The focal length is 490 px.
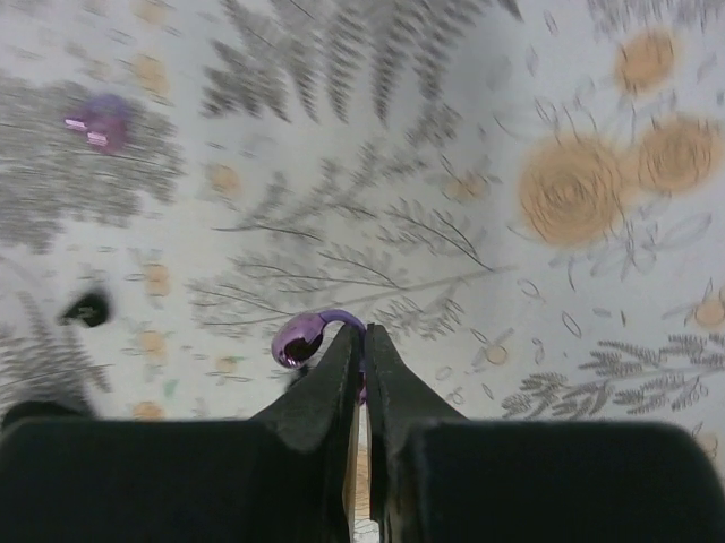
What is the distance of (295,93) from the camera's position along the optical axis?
215 millimetres

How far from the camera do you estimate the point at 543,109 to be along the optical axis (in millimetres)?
199

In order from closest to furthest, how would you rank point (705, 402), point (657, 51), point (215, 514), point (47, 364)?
1. point (215, 514)
2. point (657, 51)
3. point (705, 402)
4. point (47, 364)

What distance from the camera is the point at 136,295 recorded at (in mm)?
248

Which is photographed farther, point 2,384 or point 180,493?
point 2,384

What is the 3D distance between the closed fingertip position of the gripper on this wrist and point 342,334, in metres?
0.02

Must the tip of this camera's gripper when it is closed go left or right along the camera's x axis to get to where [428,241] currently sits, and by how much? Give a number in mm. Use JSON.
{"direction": "right", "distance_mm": 29}

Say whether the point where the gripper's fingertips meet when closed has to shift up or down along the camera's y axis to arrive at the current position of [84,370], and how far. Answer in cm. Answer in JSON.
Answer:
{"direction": "down", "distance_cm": 3.4}

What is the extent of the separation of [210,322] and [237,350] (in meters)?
0.02

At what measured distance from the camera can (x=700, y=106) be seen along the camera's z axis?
189 mm

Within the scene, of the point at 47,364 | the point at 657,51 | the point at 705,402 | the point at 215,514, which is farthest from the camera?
the point at 47,364

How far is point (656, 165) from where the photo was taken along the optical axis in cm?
19.5

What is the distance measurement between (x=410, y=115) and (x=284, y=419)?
0.530ft

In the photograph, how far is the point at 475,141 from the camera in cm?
20.6

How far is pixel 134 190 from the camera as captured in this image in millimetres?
237

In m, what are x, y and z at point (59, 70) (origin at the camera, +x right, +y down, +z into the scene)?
(-0.144, -0.095, 0.232)

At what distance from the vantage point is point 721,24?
18.2 cm

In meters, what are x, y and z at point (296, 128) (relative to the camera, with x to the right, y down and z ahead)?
(-0.029, -0.063, 0.218)

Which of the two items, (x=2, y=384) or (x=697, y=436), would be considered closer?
(x=697, y=436)

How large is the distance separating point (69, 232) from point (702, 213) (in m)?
0.29

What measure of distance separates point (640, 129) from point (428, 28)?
94mm

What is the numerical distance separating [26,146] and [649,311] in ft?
0.99

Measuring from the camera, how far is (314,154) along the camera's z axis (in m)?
0.22

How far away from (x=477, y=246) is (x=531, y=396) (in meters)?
0.07

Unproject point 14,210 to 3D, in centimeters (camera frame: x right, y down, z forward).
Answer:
(-17.9, -3.1, 25.1)

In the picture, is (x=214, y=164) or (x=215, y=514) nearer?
(x=215, y=514)

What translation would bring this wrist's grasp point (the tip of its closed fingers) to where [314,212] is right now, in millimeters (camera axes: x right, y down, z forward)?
(-22, -47, 75)
